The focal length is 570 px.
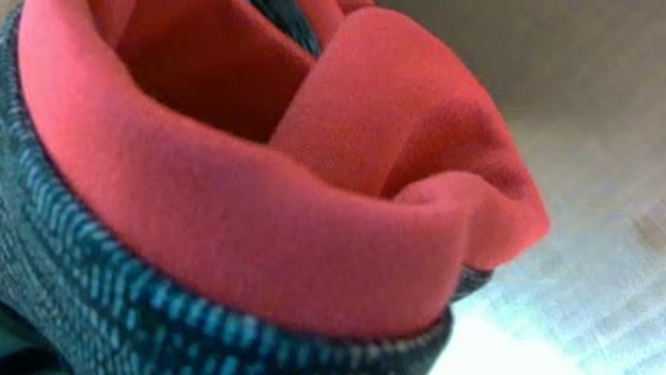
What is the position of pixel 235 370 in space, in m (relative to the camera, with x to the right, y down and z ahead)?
(-0.011, 0.020, 0.061)

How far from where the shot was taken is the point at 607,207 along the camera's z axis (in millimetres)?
159

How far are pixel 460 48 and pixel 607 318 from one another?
0.084m

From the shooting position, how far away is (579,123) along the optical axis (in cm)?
15.7

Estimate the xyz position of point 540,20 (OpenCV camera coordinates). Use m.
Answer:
(0.054, -0.044, 0.155)

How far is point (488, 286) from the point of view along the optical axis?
0.169 metres

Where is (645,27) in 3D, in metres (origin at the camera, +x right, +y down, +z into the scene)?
(0.078, -0.041, 0.150)

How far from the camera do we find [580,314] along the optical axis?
0.538ft

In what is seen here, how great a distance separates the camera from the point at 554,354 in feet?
0.548

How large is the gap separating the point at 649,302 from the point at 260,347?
0.136 meters

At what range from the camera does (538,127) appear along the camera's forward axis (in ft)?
0.522

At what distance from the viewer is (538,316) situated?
0.167m

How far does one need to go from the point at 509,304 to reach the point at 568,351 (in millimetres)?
20

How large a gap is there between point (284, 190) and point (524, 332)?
0.129 metres

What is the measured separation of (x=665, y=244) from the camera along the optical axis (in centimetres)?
15.7

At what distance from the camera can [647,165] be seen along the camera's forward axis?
15.5 centimetres
